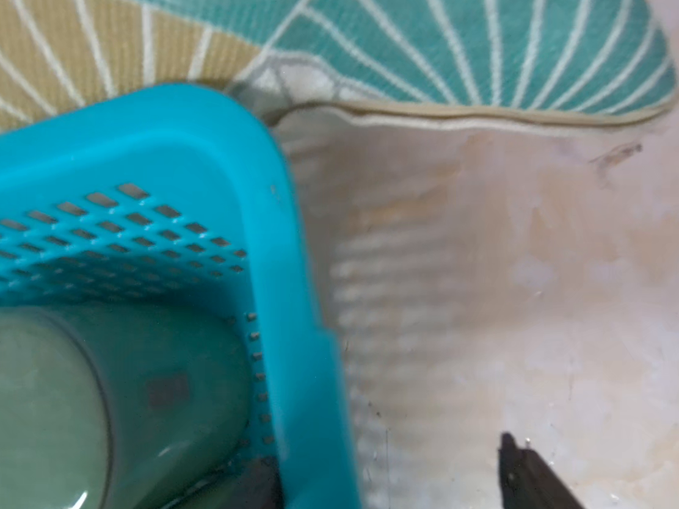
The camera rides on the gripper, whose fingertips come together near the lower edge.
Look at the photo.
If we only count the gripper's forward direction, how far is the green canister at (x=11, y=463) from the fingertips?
1.3 cm
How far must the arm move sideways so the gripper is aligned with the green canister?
10.5 cm left
